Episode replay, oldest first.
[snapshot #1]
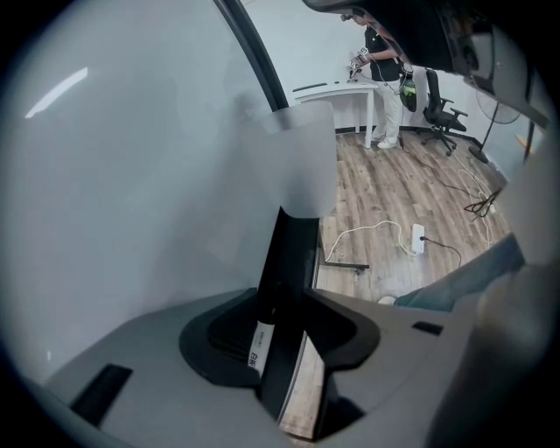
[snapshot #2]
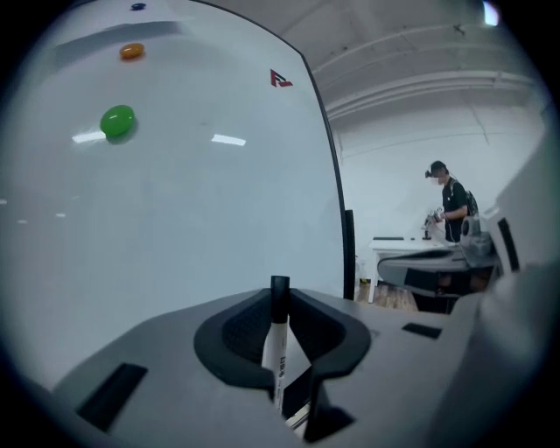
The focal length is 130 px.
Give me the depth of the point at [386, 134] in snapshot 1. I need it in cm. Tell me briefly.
That's 119.4 cm.
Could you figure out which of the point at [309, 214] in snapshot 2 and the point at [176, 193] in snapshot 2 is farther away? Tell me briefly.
Looks like the point at [309, 214] in snapshot 2.
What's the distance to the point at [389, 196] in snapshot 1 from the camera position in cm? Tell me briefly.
The point at [389, 196] in snapshot 1 sits about 96.0 cm away.
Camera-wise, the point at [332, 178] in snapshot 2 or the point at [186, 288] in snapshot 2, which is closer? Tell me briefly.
the point at [186, 288] in snapshot 2
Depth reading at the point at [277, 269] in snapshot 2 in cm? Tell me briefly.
15.0 cm from the camera.
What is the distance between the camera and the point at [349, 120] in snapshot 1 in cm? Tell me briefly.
The depth is 158.2 cm.
